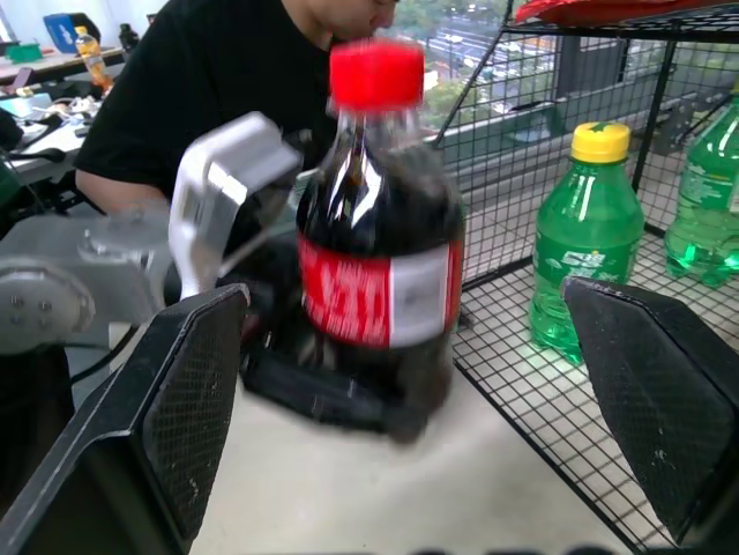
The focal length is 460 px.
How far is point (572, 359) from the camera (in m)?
0.314
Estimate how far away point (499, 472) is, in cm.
25.7
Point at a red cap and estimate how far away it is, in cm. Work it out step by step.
Location: (375, 74)
Opposite edges: (330, 75), (423, 75)
Size in the image = 423 - 330 = 93 px
Physical size ≈ 2.7 cm
Depth = focal length · physical size / size in the image = 460 · 2.7 / 93 = 13.4 cm
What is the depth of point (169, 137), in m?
0.628
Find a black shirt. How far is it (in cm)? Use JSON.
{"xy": [214, 63], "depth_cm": 61.2}
